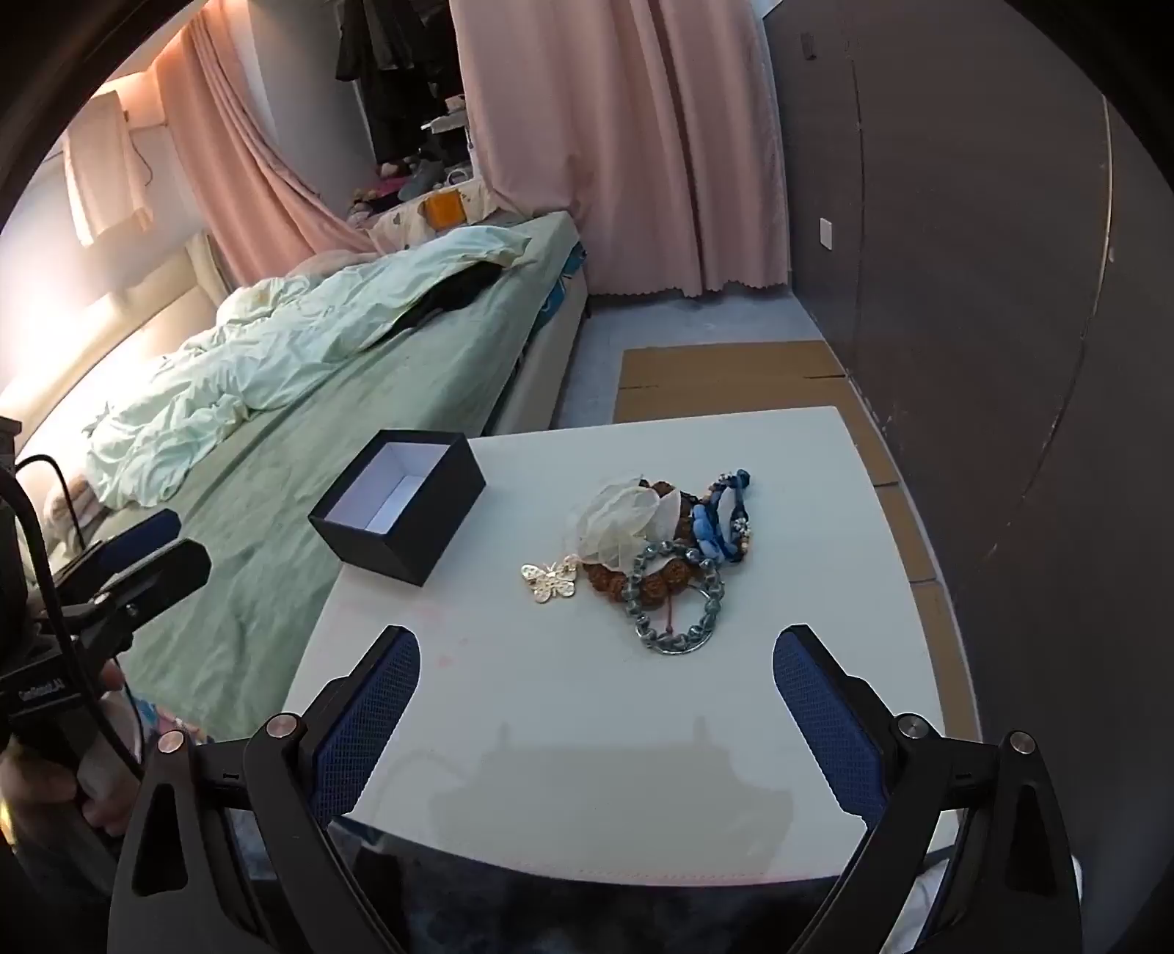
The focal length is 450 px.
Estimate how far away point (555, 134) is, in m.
1.149
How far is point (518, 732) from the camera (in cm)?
23.3
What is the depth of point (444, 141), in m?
2.108
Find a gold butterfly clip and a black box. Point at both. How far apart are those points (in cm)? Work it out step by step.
Gold butterfly clip: pixel (548, 581), depth ≈ 30.3 cm
Black box: pixel (397, 475), depth ≈ 41.2 cm
Gap in the image plane ≈ 18.0 cm
Depth gap = 41.2 - 30.3 = 10.9 cm
Distance = sqrt(gap in the image plane^2 + depth gap^2) = sqrt(18.0^2 + 10.9^2) = 21.0 cm
